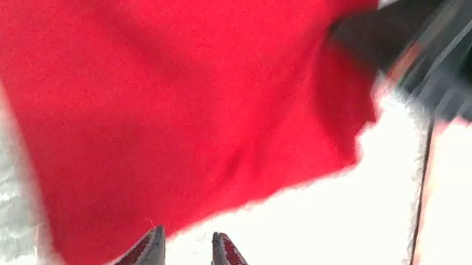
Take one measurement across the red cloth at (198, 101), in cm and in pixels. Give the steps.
Physical size: about 23.9 cm
Edges: (9, 101), (371, 101)
Apparent size = 371 - 9 = 362 px
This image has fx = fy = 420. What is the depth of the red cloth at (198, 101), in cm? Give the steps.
Distance = focal length * physical size / apparent size = 420 * 23.9 / 362 = 27.7 cm
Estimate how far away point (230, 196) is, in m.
0.301
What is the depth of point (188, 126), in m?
0.266
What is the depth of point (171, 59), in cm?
25.1
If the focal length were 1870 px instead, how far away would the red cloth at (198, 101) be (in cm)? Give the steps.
Distance = focal length * physical size / apparent size = 1870 * 23.9 / 362 = 123.5 cm
